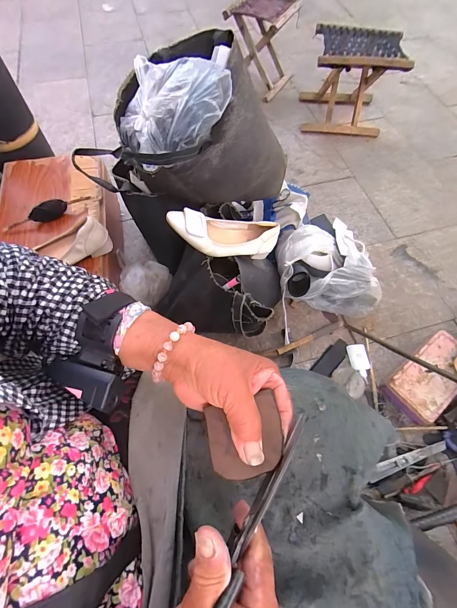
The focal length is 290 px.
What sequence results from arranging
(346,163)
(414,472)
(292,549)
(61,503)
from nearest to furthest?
(61,503)
(292,549)
(414,472)
(346,163)

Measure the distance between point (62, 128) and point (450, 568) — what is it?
173.8cm

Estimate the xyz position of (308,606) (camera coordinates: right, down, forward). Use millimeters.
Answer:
(65, 245, 237)

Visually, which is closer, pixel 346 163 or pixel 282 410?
pixel 282 410

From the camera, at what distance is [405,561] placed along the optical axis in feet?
0.867

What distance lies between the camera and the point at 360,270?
0.707 meters

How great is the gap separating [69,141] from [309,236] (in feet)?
3.834

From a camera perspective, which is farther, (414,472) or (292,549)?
(414,472)

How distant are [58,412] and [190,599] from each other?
0.580 feet

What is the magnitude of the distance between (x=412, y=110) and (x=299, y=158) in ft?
1.588

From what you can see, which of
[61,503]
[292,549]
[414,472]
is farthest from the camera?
[414,472]

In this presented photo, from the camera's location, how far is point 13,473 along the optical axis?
7.22 inches

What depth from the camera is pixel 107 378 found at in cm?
25.1

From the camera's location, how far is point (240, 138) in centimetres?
54.2

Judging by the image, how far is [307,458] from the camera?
10.95 inches

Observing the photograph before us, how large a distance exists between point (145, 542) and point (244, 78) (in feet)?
2.289

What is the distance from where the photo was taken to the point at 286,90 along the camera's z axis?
1158 mm

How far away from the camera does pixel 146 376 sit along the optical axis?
0.322 meters

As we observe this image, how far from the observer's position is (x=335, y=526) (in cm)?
25.1

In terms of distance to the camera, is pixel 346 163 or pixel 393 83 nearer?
pixel 346 163

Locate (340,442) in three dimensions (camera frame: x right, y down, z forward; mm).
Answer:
(106, 131, 277)

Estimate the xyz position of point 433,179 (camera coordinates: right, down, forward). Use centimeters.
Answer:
(67.2, -40.8, 96.2)

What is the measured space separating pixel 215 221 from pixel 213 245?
71 mm
